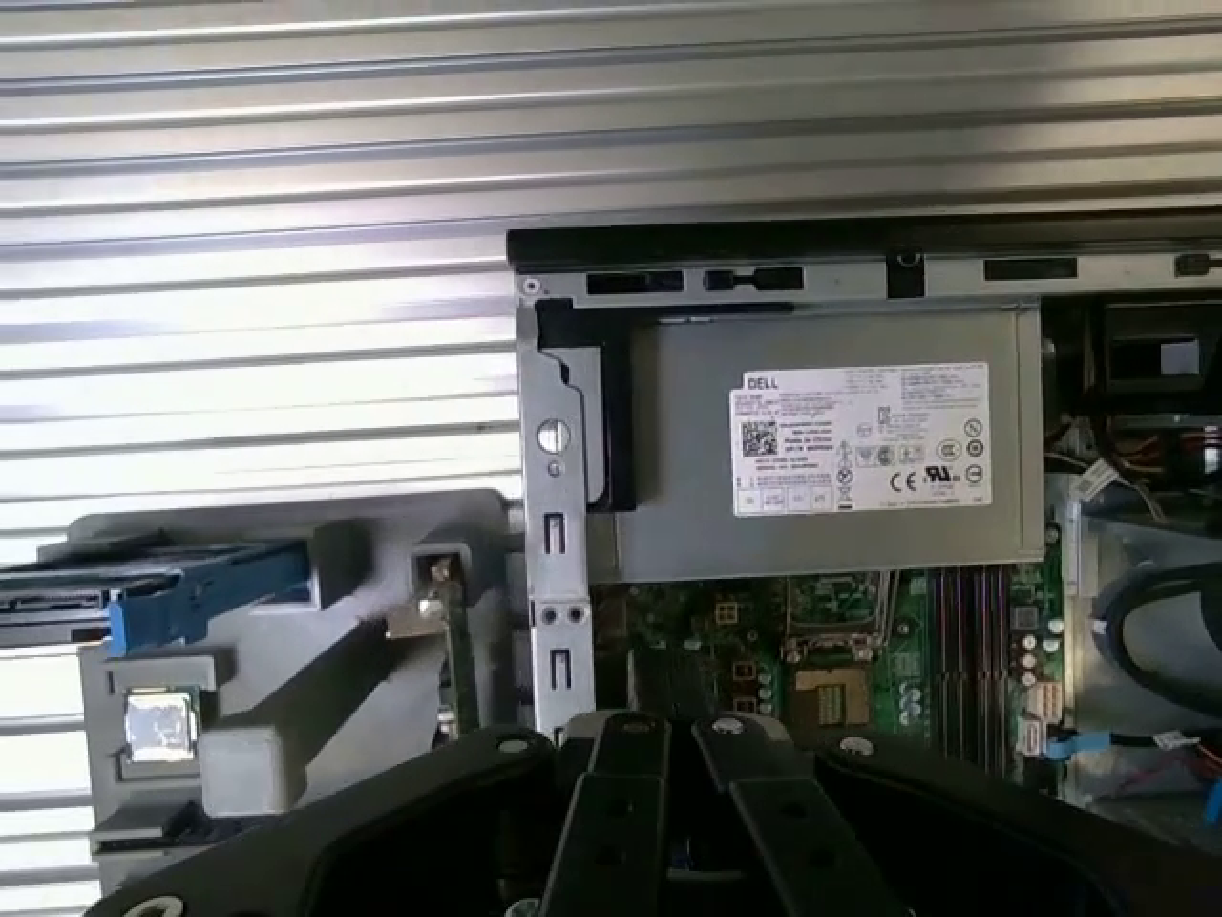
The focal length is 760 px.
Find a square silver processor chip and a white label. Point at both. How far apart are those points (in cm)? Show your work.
Square silver processor chip: pixel (159, 717), depth ≈ 36.3 cm
White label: pixel (863, 438), depth ≈ 22.4 cm
Offset in the image plane ≈ 32.2 cm
Depth offset = 36.3 - 22.4 = 13.9 cm
Total distance = sqrt(offset in the image plane^2 + depth offset^2) = sqrt(32.2^2 + 13.9^2) = 35.1 cm
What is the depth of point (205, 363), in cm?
37.3
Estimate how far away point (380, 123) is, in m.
0.37
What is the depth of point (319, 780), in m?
0.38
